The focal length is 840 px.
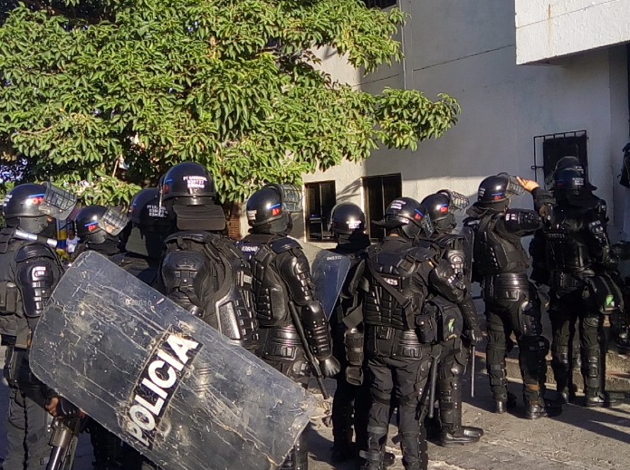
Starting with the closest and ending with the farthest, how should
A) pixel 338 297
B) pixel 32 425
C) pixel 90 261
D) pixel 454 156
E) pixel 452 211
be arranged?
pixel 90 261, pixel 32 425, pixel 338 297, pixel 452 211, pixel 454 156

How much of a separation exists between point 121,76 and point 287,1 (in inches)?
95.2

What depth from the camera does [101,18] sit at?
34.9 ft

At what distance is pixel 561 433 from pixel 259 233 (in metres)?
2.89

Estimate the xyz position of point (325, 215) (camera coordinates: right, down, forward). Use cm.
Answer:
(18, -35, 1517)

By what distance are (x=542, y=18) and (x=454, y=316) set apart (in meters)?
4.80

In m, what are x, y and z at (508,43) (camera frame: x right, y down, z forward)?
(2.43, -2.42, 10.79)

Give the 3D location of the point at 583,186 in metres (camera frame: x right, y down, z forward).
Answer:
(2.12, -0.39, 6.83)

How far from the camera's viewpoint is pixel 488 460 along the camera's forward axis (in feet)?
19.5

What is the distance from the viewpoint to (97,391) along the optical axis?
340cm

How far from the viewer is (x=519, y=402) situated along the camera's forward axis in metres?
7.53

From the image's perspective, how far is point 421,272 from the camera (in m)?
5.28

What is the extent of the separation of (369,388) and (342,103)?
19.5 ft

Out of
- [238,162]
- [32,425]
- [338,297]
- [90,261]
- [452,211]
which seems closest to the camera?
[90,261]

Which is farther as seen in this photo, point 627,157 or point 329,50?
point 329,50

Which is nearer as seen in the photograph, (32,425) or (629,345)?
(32,425)

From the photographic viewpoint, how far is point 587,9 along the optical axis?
28.4 feet

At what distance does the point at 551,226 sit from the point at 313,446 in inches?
103

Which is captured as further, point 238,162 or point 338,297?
point 238,162

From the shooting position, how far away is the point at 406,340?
5199mm

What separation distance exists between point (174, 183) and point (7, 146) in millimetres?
7404

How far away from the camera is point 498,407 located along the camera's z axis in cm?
710

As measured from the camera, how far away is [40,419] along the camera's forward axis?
14.6 ft
